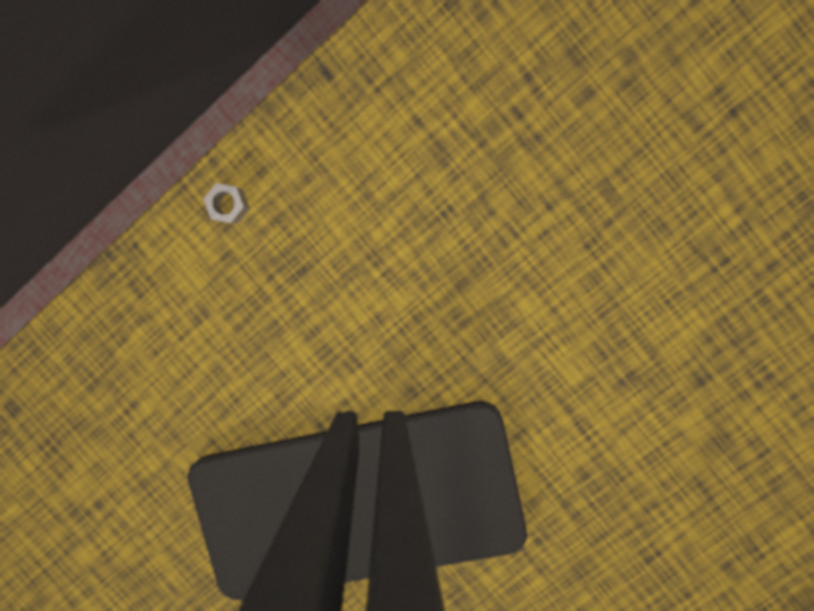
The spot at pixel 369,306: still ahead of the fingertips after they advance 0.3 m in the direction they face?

no

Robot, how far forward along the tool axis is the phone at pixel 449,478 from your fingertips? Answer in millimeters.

73

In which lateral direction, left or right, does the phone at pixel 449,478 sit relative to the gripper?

right

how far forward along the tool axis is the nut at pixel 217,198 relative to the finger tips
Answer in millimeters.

123

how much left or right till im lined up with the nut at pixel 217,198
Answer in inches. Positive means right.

-3.1

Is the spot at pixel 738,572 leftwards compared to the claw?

no

